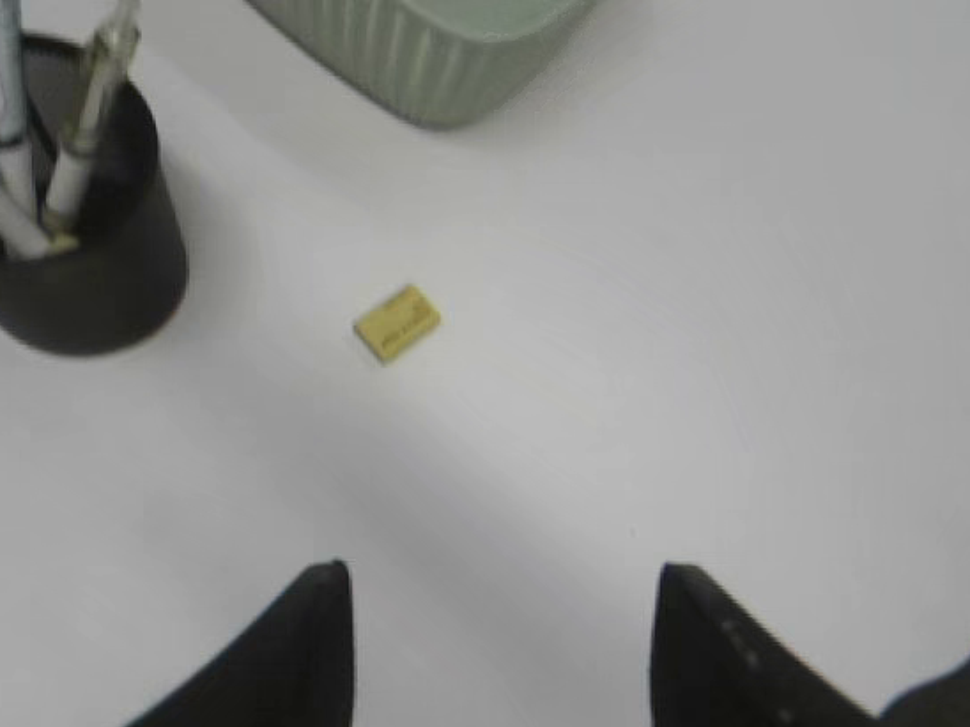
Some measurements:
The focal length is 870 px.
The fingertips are 9 inches off the tabletop.
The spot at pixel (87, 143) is 3 inches above the tabletop.
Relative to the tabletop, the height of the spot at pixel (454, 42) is 3 inches.
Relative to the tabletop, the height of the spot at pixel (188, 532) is 0 inches.
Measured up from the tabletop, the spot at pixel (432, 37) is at 3 inches.
